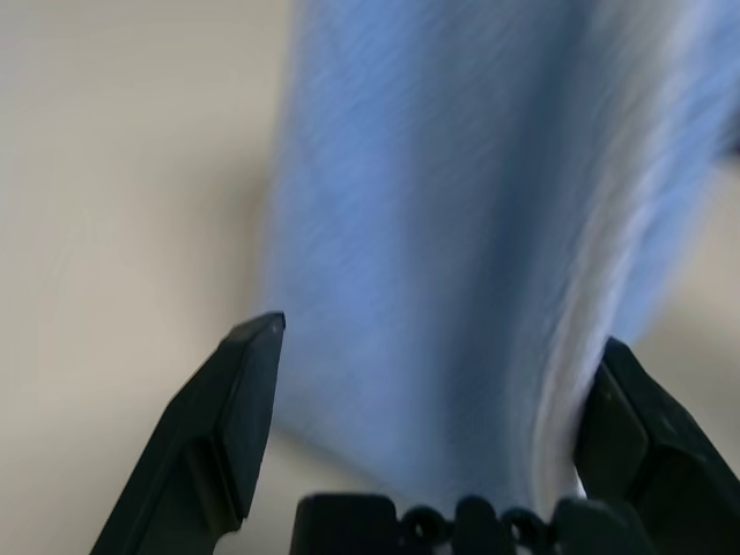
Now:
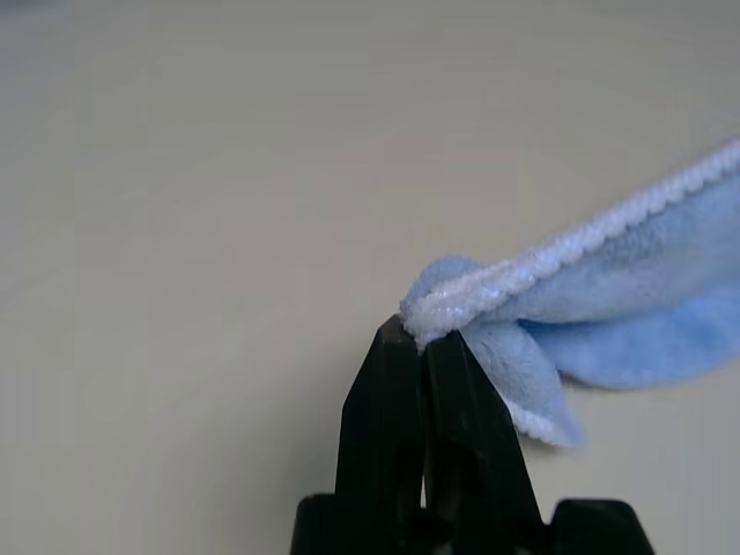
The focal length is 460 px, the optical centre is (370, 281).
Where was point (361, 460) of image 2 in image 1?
on the gripper
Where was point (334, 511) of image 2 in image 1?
on the gripper
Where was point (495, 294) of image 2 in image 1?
moved
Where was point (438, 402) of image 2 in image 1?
on the gripper
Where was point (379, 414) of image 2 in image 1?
on the gripper
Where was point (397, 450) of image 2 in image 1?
on the gripper
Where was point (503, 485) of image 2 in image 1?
on the gripper
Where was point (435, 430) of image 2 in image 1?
on the gripper
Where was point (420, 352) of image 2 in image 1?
on the gripper
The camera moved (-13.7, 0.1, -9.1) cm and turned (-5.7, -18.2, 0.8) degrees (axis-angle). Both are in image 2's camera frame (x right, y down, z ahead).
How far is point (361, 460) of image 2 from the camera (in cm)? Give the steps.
Same point in image 1: it moves with the camera, so can't triangulate
Depth ≈ 7.3 cm
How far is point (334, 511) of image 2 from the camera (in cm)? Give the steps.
Same point in image 1: it moves with the camera, so can't triangulate
Depth ≈ 5.9 cm
